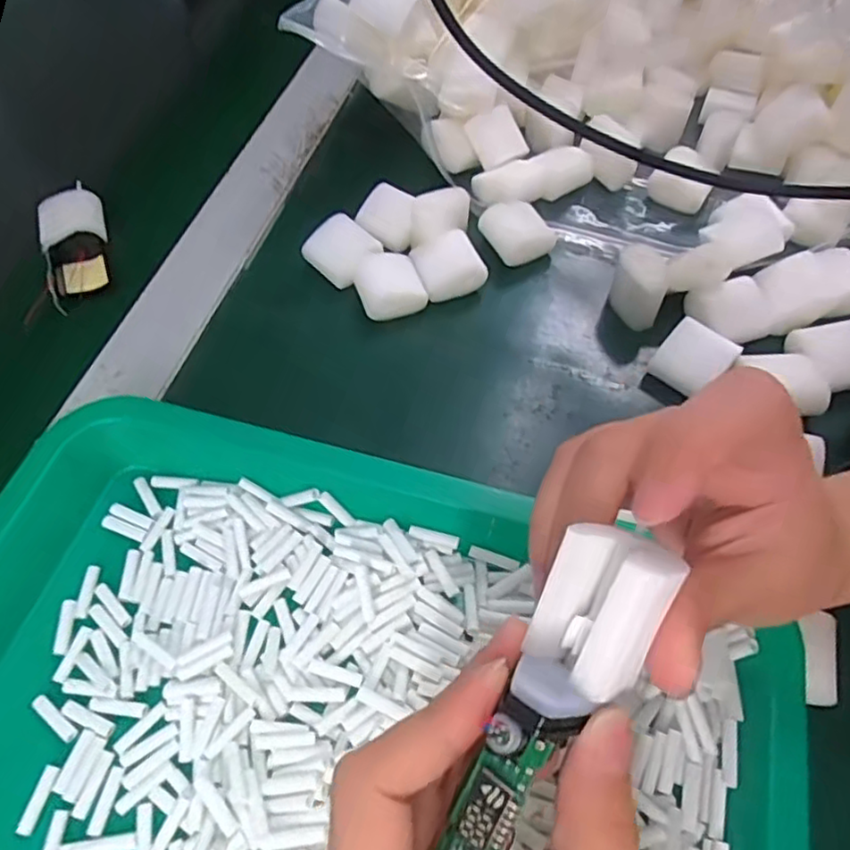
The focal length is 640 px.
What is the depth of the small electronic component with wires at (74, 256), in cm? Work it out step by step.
Endpoints: (48, 197), (67, 314)
Real span: about 7.4 cm
Span in pixels = sqrt((67 - 48)^2 + (314 - 197)^2) = 119 px
Distance = focal length * real span / span in pixels = 640 * 7.4 / 119 = 39.8 cm
